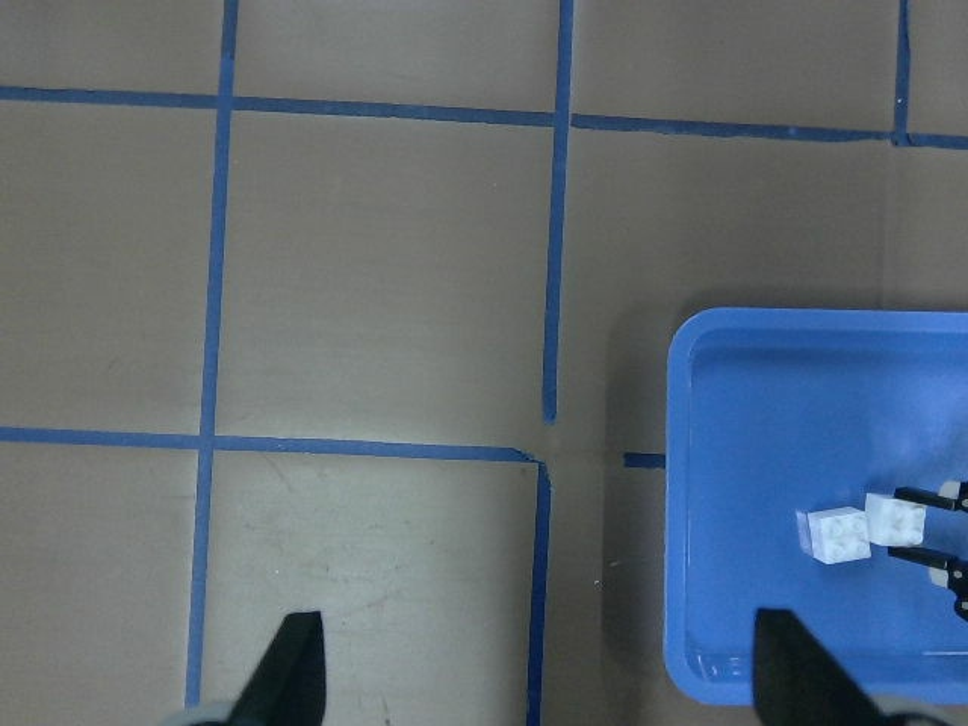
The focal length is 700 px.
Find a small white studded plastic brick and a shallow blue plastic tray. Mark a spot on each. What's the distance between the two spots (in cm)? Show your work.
Small white studded plastic brick: at (896, 521), depth ≈ 48.0 cm
Shallow blue plastic tray: at (805, 409), depth ≈ 50.2 cm
Difference in the image plane ≈ 9.2 cm
Depth difference = 50.2 − 48.0 = 2.2 cm
Total distance = √(difference in the image plane² + depth difference²) = √(9.2² + 2.2²) = 9.5 cm
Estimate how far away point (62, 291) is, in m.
0.498
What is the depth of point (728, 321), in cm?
47.0
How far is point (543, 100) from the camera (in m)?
0.505
